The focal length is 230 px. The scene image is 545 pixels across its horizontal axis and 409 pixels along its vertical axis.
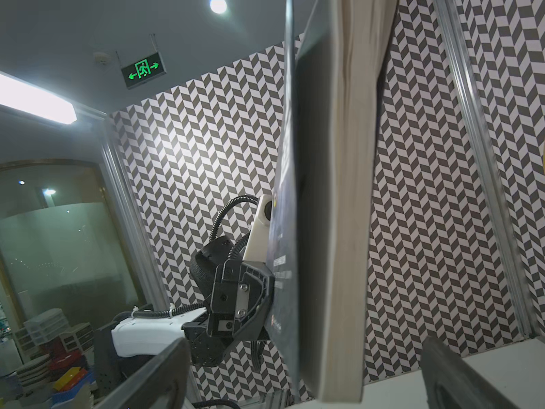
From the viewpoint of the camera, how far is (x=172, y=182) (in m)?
0.685

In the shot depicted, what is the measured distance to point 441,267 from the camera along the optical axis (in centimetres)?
58.8

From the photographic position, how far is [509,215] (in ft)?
1.804

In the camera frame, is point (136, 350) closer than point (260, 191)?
Yes

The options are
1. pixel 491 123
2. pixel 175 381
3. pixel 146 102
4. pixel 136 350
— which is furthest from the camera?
pixel 146 102

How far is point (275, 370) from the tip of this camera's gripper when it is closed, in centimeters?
71.2

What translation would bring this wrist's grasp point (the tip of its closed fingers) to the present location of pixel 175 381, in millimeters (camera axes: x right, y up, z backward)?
(-41, -8, 9)

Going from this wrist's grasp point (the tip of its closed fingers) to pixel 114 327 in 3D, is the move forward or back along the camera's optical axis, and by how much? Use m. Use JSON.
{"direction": "forward", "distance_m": 0.323}

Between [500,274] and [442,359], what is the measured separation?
755 mm

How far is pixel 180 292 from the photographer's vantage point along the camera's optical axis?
0.701 meters

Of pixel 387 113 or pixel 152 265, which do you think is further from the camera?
pixel 152 265

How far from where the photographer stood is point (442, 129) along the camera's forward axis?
22.49 inches

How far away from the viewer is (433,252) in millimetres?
590

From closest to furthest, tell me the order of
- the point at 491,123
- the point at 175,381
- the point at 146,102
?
the point at 175,381 → the point at 491,123 → the point at 146,102

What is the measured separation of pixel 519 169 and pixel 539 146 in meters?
0.066

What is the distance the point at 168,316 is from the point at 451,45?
2.777 ft

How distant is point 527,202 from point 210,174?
30.93 inches

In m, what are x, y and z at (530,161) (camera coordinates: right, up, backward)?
(0.559, 0.088, -0.465)

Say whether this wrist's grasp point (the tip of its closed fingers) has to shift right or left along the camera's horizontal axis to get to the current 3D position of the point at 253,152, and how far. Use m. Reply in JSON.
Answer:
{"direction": "left", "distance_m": 0.056}

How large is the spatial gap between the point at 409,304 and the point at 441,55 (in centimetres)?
61.0

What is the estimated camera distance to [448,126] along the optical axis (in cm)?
56.9

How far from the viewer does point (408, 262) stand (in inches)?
23.63

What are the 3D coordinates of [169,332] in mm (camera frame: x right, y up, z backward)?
(-164, -192, -371)

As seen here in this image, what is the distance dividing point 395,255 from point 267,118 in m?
0.493

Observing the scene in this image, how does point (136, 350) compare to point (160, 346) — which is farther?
point (136, 350)

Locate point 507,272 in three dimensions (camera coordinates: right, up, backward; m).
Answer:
(0.620, -0.167, -0.564)

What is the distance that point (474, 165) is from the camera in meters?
0.565
